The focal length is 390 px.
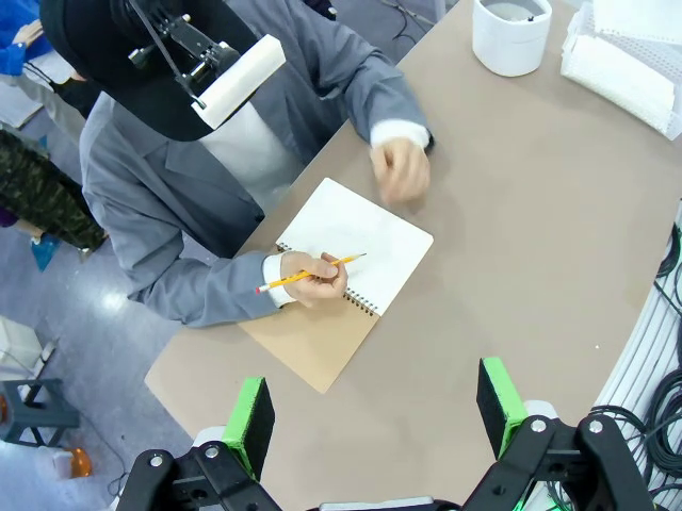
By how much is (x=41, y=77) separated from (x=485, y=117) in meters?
1.655

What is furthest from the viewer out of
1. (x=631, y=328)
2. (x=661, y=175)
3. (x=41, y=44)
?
(x=41, y=44)

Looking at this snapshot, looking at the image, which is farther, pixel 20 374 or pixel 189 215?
pixel 20 374

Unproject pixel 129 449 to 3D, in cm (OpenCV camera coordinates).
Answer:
(-99.4, 88.9, 147.2)

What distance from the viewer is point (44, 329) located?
1.786 meters

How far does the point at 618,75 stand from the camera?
571 millimetres

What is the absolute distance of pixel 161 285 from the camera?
1.871 ft

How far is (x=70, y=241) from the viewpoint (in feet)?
5.503

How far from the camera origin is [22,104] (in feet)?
7.670

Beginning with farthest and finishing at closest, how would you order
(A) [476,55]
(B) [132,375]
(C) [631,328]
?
1. (B) [132,375]
2. (A) [476,55]
3. (C) [631,328]

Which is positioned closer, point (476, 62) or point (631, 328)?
point (631, 328)

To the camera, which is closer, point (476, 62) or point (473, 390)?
point (473, 390)

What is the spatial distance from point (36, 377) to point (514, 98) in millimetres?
2580

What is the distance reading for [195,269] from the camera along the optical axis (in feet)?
1.897

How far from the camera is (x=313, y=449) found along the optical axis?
0.514m

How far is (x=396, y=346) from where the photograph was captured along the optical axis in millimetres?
533

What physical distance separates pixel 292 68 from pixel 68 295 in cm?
197.6

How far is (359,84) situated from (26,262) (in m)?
2.572

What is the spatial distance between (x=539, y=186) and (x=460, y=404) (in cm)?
35.6

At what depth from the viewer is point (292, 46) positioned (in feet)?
1.797

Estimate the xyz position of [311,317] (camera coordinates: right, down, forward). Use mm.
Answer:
(-43, 85, 571)

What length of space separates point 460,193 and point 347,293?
235 millimetres

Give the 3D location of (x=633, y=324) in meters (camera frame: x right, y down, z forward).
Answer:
(0.443, 0.096, 0.459)
